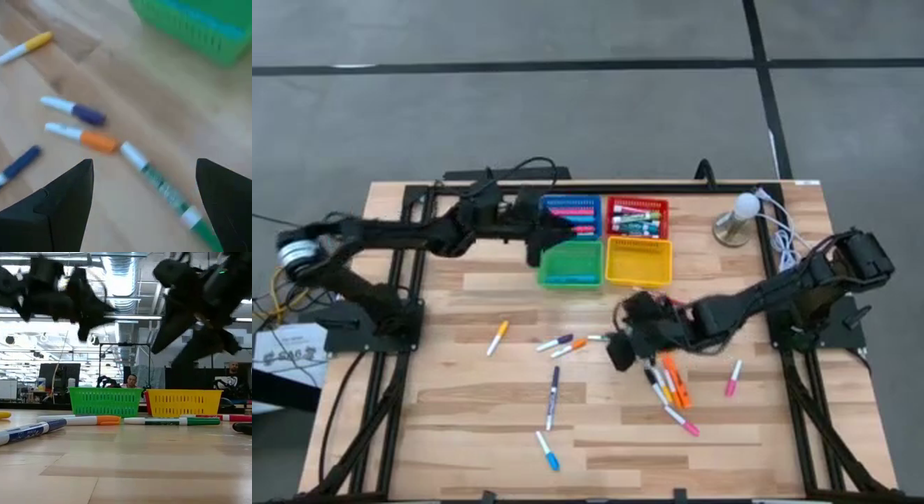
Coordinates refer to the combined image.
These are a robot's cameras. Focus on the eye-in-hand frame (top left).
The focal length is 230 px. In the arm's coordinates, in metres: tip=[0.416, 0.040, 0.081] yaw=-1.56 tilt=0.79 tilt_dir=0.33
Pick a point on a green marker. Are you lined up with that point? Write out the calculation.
Green marker: pixel (164, 188)
Where the gripper would land if lowered straight down: (167, 187)
Offset right in the image: about -0.002 m
Offset up in the image: about -0.002 m
Image right, in the arm's axes = (cos(yaw), sin(yaw)) = (cos(-1.56), sin(-1.56)) = (0.011, -1.000)
Image up, in the arm's axes = (-sin(yaw), cos(yaw)) = (1.000, 0.011)
Move = offset right * image right + offset up * image up = -0.002 * (0.011, -1.000) + (-0.002) * (1.000, 0.011) = (-0.002, 0.002) m
Target = tip + move = (0.416, 0.040) + (-0.002, 0.002) = (0.414, 0.042) m
Length of the move = sqrt((-0.002)^2 + 0.002^2) = 0.003 m
Lined up (within 0.02 m)? 0.003 < 0.02, so yes
